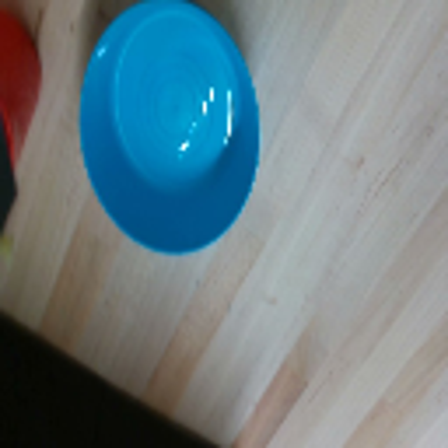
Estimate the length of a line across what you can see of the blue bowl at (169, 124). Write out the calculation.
Physical size ~ 12.9 cm
Edge pixels: (82, 127), (257, 127)
Size in pixels = 257 - 82 = 175 px
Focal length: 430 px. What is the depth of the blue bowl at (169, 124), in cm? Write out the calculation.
Depth = focal length * physical size / size in pixels = 430 * 12.9 / 175 = 31.7 cm
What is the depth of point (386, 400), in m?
0.414
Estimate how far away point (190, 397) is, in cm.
41.9
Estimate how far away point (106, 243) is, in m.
0.371
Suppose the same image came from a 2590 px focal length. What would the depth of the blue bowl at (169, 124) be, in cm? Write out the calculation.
Depth = focal length * physical size / size in pixels = 2590 * 12.9 / 175 = 190.9 cm
